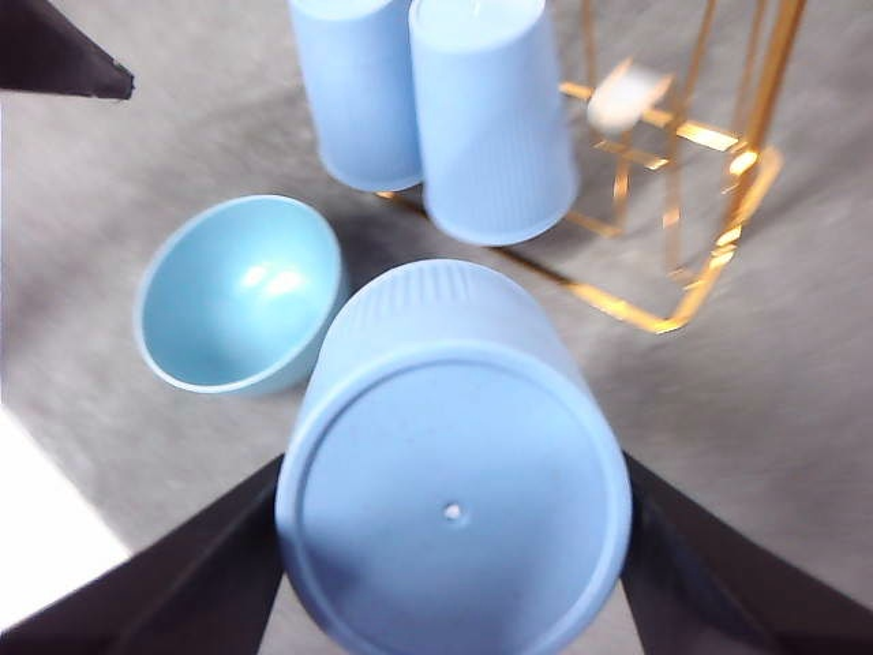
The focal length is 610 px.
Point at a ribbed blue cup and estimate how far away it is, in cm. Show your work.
Location: (450, 466)
Edge pixels: (285, 457), (621, 457)
Size in the image = 621 - 285 = 336 px
Actual size: about 5.1 cm
Depth = focal length * actual size / size in the image = 610 * 5.1 / 336 = 9.3 cm
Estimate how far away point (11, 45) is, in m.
0.221
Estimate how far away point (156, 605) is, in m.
0.073
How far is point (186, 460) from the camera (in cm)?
35.9
